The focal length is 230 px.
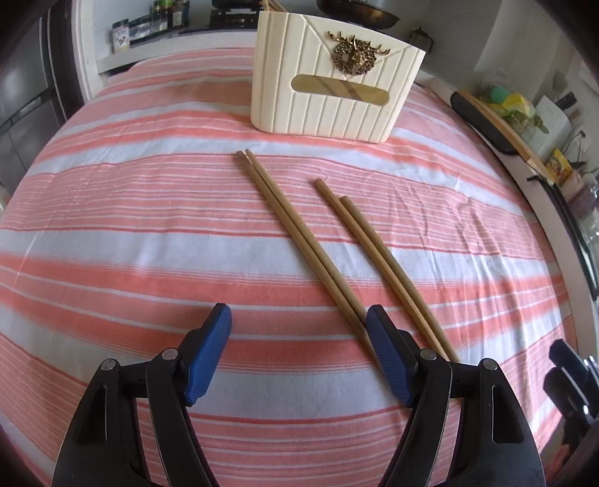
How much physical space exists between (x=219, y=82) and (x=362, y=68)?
0.747 feet

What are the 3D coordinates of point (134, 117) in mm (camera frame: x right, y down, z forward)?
(-205, -165, 202)

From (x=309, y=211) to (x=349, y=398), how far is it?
123 mm

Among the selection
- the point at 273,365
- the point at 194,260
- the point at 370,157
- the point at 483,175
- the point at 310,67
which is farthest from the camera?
the point at 483,175

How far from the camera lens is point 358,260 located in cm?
14.9

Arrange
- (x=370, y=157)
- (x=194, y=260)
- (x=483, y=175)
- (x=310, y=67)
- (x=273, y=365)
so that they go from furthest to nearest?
(x=483, y=175)
(x=370, y=157)
(x=310, y=67)
(x=194, y=260)
(x=273, y=365)

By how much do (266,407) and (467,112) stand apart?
682 millimetres

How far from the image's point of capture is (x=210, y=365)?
8.3 centimetres

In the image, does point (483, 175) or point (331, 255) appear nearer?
point (331, 255)

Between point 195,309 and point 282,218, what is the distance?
8.0cm

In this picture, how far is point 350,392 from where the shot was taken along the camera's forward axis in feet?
0.345

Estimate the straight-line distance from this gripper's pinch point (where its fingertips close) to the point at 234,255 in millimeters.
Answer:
49

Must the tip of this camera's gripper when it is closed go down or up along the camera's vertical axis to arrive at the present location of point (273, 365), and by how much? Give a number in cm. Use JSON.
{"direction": "down", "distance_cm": 2.6}

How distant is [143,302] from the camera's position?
0.112m

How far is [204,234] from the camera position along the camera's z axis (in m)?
0.141

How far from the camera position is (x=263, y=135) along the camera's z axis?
207 millimetres

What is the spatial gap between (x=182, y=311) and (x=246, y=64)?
0.444 m

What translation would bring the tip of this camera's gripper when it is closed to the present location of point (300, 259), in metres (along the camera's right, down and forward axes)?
(0.002, -0.028, 0.012)

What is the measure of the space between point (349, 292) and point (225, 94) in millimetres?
282

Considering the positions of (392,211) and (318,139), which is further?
(318,139)

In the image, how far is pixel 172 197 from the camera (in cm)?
15.1

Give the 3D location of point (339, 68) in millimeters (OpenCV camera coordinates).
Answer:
(36, -155, 153)

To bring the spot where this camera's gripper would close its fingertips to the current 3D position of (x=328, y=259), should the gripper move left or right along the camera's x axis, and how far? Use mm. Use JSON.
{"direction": "right", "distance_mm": 19}

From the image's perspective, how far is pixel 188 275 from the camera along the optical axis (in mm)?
126

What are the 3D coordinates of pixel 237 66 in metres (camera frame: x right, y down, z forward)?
(-0.111, -0.337, 0.322)

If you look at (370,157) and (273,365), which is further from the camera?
(370,157)

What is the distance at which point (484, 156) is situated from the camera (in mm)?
328
